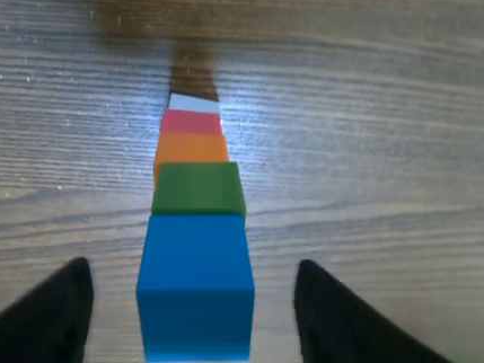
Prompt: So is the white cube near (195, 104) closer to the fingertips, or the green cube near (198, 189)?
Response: the green cube

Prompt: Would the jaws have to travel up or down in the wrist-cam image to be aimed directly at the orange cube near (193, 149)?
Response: up

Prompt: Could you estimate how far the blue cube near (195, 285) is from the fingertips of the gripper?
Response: 1.3 cm

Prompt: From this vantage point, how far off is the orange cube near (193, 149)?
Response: 14.0 cm

